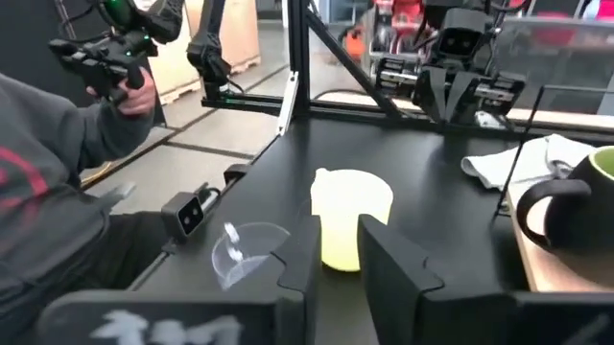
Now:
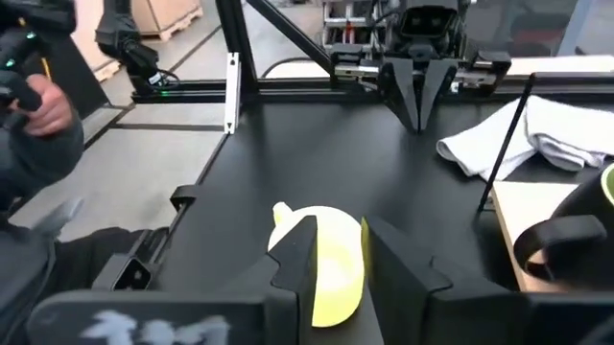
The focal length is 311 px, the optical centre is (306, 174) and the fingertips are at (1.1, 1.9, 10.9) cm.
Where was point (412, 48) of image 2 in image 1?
[445, 62]
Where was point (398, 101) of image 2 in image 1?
[431, 101]
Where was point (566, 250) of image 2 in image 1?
[559, 212]
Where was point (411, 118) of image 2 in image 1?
[439, 111]
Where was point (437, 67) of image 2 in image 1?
[463, 77]
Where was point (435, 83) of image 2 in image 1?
[460, 88]
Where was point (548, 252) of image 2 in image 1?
[547, 224]
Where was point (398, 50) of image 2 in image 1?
[434, 63]
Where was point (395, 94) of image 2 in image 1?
[429, 96]
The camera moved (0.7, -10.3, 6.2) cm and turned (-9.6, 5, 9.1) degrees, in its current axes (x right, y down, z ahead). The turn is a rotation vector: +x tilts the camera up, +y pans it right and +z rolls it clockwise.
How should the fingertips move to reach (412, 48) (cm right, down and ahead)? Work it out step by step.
Match in image 1: (445, 62)
Lens distortion: small
With the camera's turn undone = (445, 62) rotated by (9.6, -5, -9.1) degrees = (399, -16)
Parallax in y = -16 - 48 = -64 px
Pixels from centre = -16 - 174 = -190 px
Depth = (focal length * move down - pixels from centre * move ahead) / parallax = (311 * (-10.3) - (-190) * 6.2) / (-64) = (-3203.3 - (-1178)) / (-64) = -2025.3 / (-64) = 31.6 cm
Right of the camera = (x - centre x) * depth / focal length = (412 - 306) * 31.6 / 311 = 10.8 cm
Down from the camera = (y - centre y) * depth / focal length = (48 - 174) * 31.6 / 311 = -12.8 cm
From the fingertips = (right, down, depth) - fingertips = (10.8, -12.8, 31.6) - (1.1, 1.9, 10.9) = (9.7, -14.7, 20.7) cm
Between the fingers? no
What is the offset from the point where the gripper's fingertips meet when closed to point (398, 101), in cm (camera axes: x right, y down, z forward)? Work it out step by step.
Match in image 1: (431, 101)
Lens distortion: small
With the camera's turn undone = (431, 101) rotated by (9.6, -5, -9.1) degrees = (389, 29)
Parallax in y = 29 - 101 = -72 px
Pixels from centre = 29 - 174 = -145 px
Depth = (focal length * move down - pixels from centre * move ahead) / parallax = (311 * (-10.3) - (-145) * 6.2) / (-72) = (-3203.3 - (-899)) / (-72) = -2304.3 / (-72) = 32.0 cm
Right of the camera = (x - centre x) * depth / focal length = (398 - 306) * 32.0 / 311 = 9.5 cm
Down from the camera = (y - centre y) * depth / focal length = (101 - 174) * 32.0 / 311 = -7.5 cm
From the fingertips = (right, down, depth) - fingertips = (9.5, -7.5, 32.0) - (1.1, 1.9, 10.9) = (8.4, -9.4, 21.1) cm
Between the fingers? no
